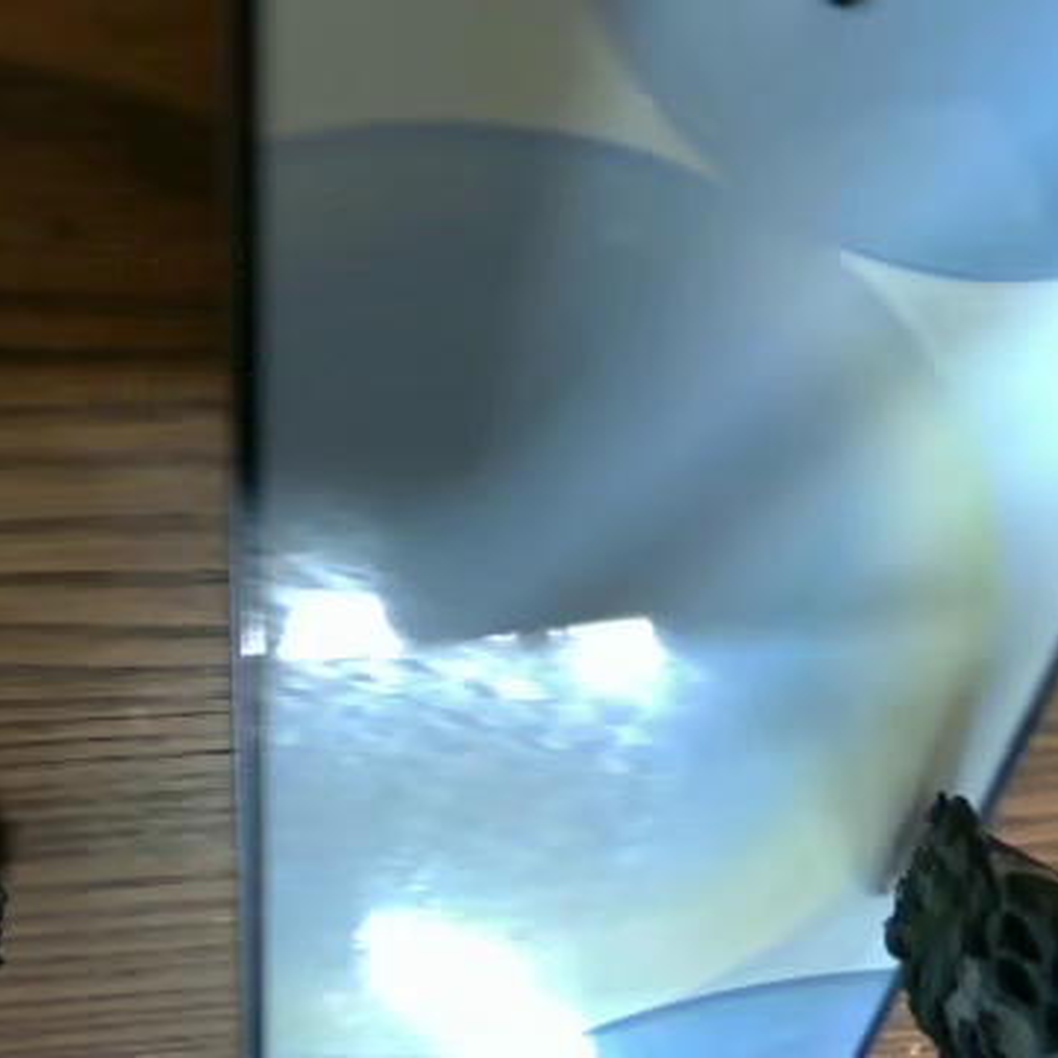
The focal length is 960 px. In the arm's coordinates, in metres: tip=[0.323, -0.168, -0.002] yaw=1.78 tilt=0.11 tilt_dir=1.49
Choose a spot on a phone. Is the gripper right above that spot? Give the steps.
Phone: pixel (747, 280)
Where the gripper would land: (454, 847)
Offset right in the image ~ 0.021 m
Offset up in the image ~ 0.058 m
Image right, in the arm's axes = (cos(yaw), sin(yaw)) = (cos(1.78), sin(1.78)) = (-0.208, 0.978)
Image up, in the arm's axes = (-sin(yaw), cos(yaw)) = (-0.978, -0.208)
Move = offset right * image right + offset up * image up = 0.021 * (-0.208, 0.978) + 0.058 * (-0.978, -0.208) = (-0.061, 0.008) m
Target = tip + move = (0.323, -0.168) + (-0.061, 0.008) = (0.262, -0.160) m
Distance to move = sqrt((-0.061)**2 + 0.008**2) = 0.062 m
Lined up (within 0.02 m)? 0.062 >= 0.02, so no
